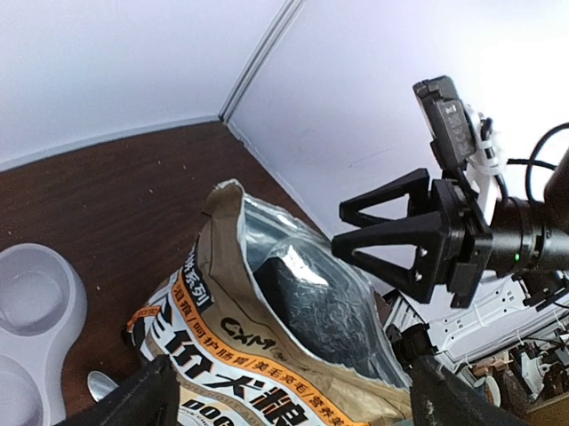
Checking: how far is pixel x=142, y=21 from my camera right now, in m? About 0.411 metres
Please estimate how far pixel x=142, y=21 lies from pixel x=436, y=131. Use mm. About 535 millimetres
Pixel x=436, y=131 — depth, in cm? About 15.2 centimetres
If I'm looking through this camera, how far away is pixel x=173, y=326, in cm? About 20.7 centimetres
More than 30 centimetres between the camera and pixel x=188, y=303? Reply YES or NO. NO
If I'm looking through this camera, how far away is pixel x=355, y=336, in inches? About 8.7 inches
